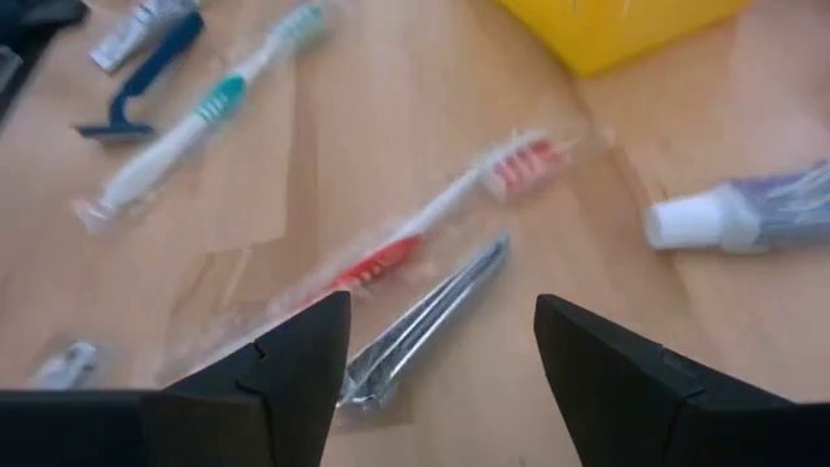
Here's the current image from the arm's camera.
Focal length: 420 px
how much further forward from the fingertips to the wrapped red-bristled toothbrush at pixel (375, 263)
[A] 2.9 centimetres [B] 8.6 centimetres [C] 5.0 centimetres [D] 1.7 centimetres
C
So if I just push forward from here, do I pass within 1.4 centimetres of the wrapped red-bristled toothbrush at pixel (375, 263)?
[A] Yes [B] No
B
